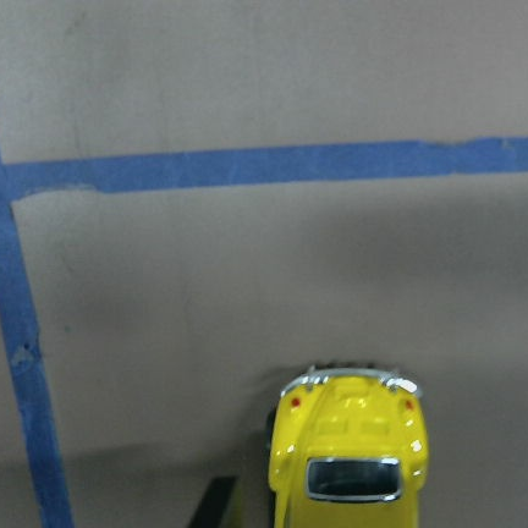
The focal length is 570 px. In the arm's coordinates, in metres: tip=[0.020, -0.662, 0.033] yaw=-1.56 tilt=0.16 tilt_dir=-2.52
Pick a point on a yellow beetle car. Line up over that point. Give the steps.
Yellow beetle car: at (347, 463)
Going straight down, the gripper lands at: (384, 495)
Offset right in the image ≈ -0.011 m
Offset up in the image ≈ 0.009 m
Image right, in the arm's axes = (cos(yaw), sin(yaw)) = (cos(-1.56), sin(-1.56)) = (0.011, -1.000)
Image up, in the arm's axes = (-sin(yaw), cos(yaw)) = (1.000, 0.011)
Move = offset right × image right + offset up × image up = -0.011 × (0.011, -1.000) + 0.009 × (1.000, 0.011) = (0.009, 0.011) m
New position = tip + move = (0.020, -0.662) + (0.009, 0.011) = (0.029, -0.651) m
Length of the move = √(0.009² + 0.011²) = 0.014 m
Lined up before the move (within 0.02 m)? 0.014 < 0.02, so yes
